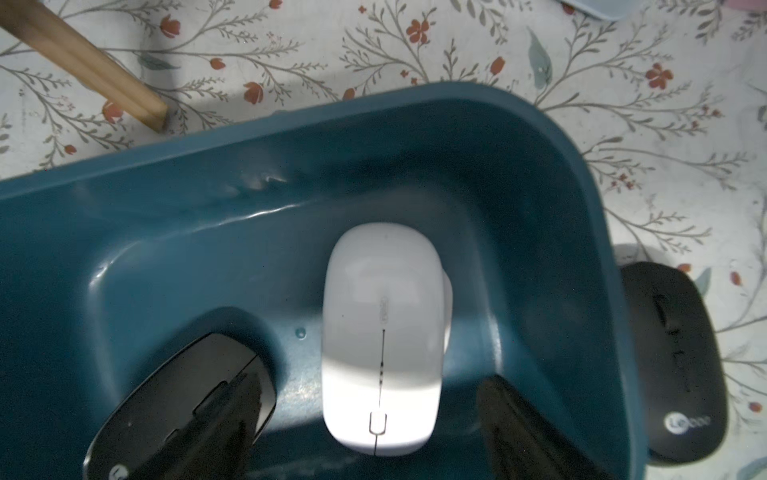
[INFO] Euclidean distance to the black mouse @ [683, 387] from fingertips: 5.8 in
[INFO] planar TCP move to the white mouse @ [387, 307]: Right: 0.2 in, then up: 0.3 in
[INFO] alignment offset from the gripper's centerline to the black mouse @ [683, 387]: Right: 5.7 in, then down: 1.1 in
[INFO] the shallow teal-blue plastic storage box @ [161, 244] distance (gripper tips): 5.3 in
